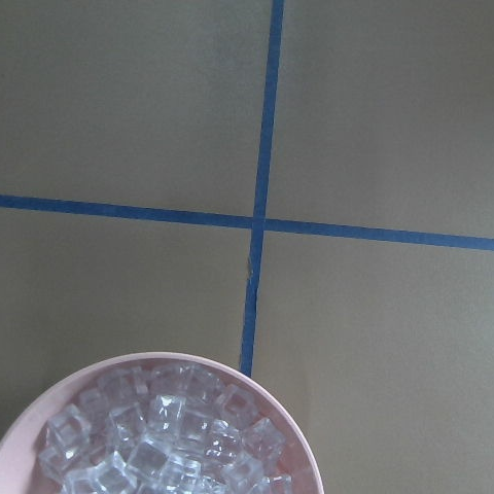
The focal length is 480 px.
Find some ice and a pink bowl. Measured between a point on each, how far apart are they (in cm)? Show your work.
Ice: at (236, 407), depth ≈ 32.8 cm
Pink bowl: at (12, 472), depth ≈ 29.4 cm
Difference in the image plane ≈ 13.9 cm
Depth difference = 32.8 - 29.4 = 3.4 cm
Distance = sqrt(difference in the image plane^2 + depth difference^2) = sqrt(13.9^2 + 3.4^2) = 14.3 cm
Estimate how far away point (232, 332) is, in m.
0.38
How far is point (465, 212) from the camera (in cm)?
40.9
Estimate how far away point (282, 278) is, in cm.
39.1
